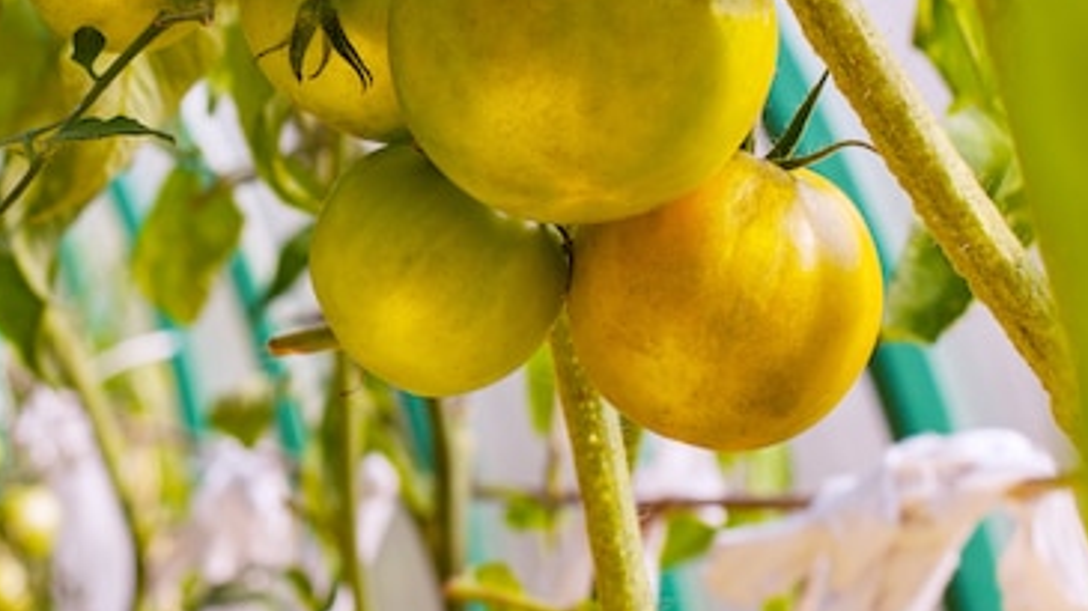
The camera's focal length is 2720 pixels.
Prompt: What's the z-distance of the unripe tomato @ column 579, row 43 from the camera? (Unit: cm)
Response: Around 50.3 centimetres.

